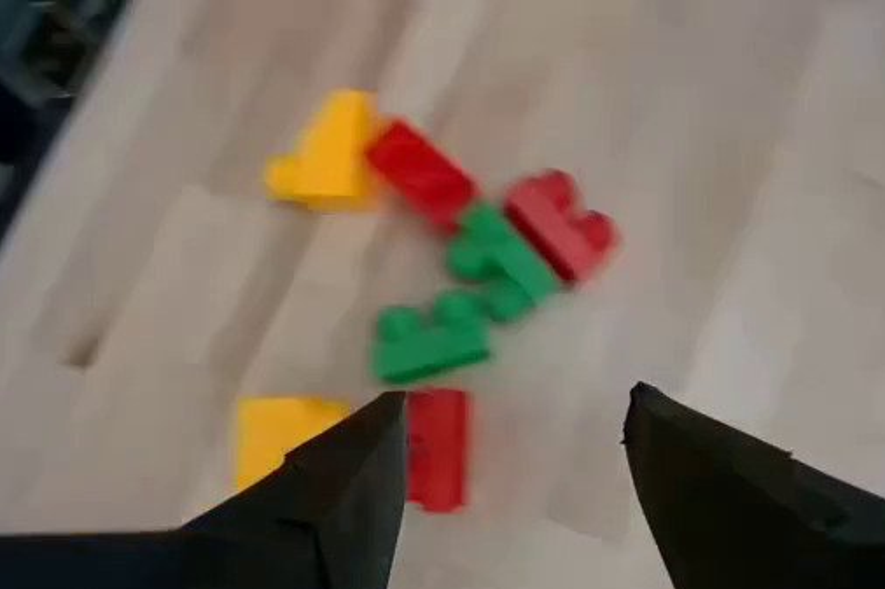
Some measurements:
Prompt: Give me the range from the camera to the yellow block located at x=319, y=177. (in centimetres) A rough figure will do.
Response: Somewhere near 31 centimetres.

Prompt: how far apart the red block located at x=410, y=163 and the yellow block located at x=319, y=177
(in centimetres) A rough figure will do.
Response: Just about 5 centimetres.

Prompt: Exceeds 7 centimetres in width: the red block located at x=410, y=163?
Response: no

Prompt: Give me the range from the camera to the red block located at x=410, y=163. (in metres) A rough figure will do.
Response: I'd estimate 0.31 metres.

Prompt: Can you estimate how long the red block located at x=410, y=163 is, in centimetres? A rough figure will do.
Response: It measures roughly 6 centimetres.

